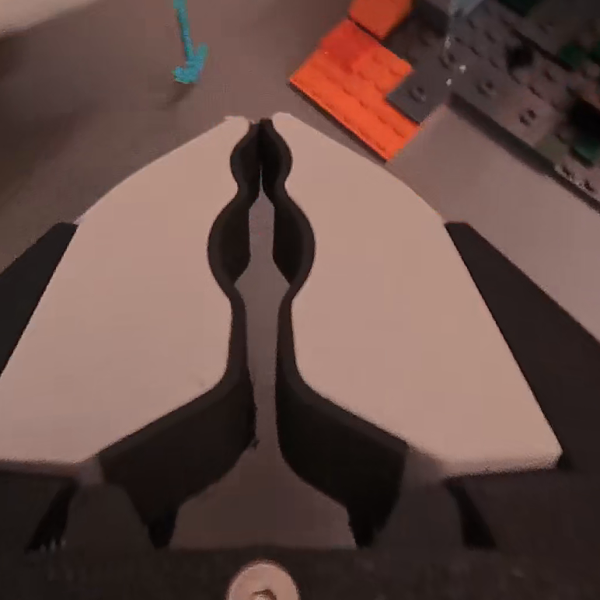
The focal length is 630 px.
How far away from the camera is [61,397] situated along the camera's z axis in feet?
0.238

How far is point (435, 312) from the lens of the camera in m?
0.084

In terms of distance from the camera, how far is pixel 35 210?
0.224 metres

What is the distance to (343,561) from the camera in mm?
59

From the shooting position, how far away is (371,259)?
3.57 inches
